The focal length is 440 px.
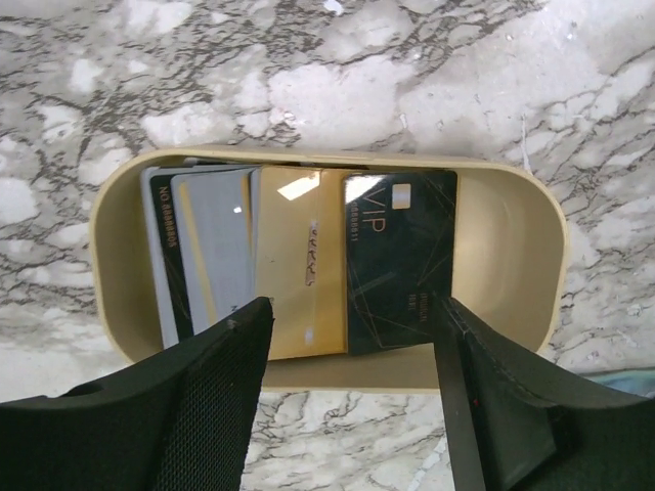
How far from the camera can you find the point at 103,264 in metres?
0.182

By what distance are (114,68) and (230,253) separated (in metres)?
0.096

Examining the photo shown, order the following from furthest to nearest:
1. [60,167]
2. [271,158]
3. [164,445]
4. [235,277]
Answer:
[60,167], [235,277], [271,158], [164,445]

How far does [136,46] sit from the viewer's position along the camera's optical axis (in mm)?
200

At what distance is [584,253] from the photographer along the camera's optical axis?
216mm

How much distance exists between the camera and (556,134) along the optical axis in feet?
0.659

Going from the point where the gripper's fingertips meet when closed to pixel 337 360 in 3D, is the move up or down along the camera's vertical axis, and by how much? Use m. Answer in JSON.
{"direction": "down", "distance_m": 0.032}

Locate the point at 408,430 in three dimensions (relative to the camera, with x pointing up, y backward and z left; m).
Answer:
(-0.105, -0.248, -0.046)

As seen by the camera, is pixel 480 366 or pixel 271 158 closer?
pixel 480 366

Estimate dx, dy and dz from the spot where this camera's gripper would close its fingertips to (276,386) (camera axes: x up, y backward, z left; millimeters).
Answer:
(-40, -44, 30)

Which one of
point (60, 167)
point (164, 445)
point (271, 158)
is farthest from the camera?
point (60, 167)

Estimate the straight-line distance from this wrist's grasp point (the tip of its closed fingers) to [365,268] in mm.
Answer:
54

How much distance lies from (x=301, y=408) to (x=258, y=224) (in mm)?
116

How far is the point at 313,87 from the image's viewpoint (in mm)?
201

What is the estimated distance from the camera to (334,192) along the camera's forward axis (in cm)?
19.0

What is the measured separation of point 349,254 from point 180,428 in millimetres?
124

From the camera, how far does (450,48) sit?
193 mm

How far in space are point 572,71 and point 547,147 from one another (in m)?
0.036

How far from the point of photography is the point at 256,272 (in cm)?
19.1

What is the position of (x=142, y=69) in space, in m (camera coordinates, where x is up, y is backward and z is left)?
(0.077, -0.202, 0.080)

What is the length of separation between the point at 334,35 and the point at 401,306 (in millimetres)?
126

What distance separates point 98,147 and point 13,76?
0.141 feet

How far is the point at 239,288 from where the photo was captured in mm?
196

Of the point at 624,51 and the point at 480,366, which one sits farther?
the point at 624,51

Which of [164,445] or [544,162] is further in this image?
[544,162]

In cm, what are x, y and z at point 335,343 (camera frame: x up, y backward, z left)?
(-4.6, -20.8, -0.4)

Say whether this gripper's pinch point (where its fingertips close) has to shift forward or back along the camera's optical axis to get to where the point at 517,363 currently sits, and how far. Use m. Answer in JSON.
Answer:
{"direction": "back", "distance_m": 0.065}
